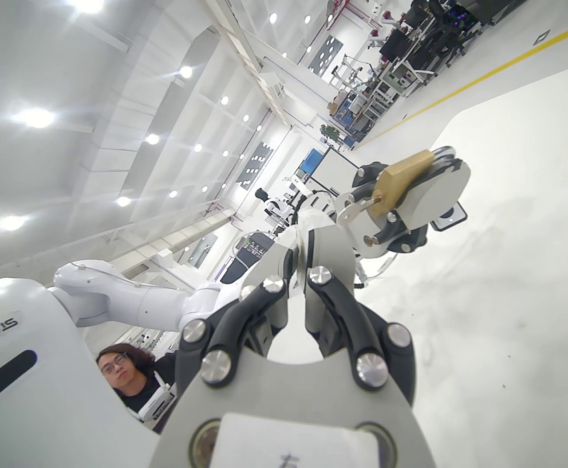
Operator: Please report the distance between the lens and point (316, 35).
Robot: 6.18 metres
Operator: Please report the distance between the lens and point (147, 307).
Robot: 0.48 metres
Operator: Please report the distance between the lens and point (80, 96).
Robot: 2.80 metres
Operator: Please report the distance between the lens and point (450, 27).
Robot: 3.24 metres
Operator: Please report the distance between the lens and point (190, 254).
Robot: 6.73 metres
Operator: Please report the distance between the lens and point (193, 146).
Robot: 5.47 metres
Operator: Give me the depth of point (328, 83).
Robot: 6.07 metres
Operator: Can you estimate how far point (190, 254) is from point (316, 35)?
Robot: 7.74 metres
